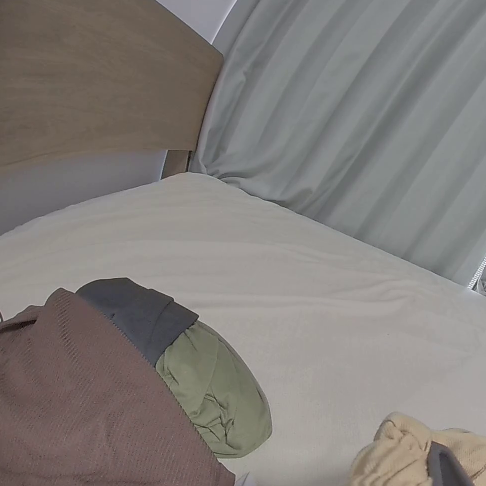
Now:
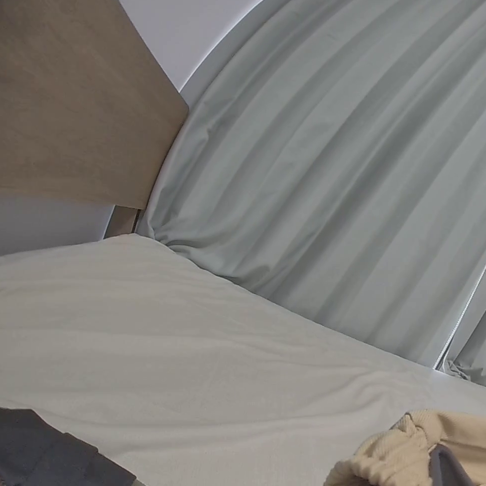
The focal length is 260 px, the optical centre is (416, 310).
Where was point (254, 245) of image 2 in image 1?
[297, 170]
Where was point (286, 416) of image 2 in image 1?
[317, 298]
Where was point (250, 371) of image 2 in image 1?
[292, 267]
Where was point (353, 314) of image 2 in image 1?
[390, 231]
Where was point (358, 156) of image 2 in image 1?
[389, 81]
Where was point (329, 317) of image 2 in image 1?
[368, 234]
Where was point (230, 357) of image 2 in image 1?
[275, 257]
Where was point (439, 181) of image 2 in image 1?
[473, 101]
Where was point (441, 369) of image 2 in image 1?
[475, 289]
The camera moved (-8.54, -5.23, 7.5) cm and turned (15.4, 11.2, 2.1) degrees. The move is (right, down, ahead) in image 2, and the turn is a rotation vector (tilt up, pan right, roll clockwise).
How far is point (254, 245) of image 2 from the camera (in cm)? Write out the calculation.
In image 1: (297, 170)
Lens distortion: too large to triangulate
Depth ~ 82.8 cm
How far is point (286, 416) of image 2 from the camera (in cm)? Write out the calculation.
In image 1: (317, 298)
Lens distortion: too large to triangulate
Depth ~ 35.7 cm
